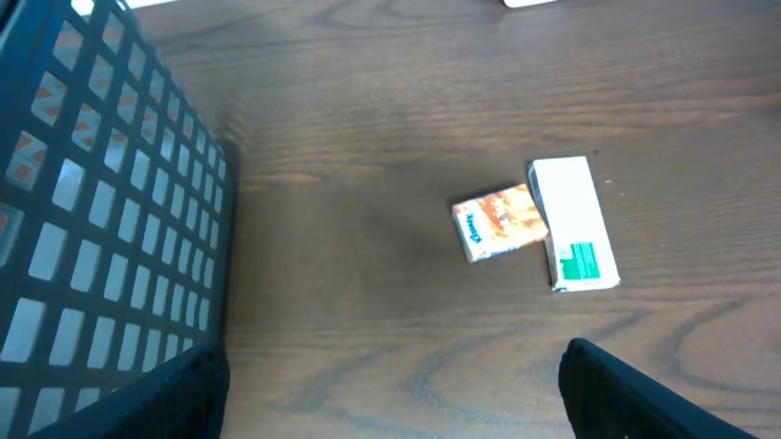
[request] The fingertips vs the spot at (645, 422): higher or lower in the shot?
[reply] Higher.
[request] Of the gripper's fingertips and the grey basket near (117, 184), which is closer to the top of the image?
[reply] The grey basket near (117, 184).
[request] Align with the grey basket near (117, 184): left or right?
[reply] Left.
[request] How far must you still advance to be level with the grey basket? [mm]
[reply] 151 mm.
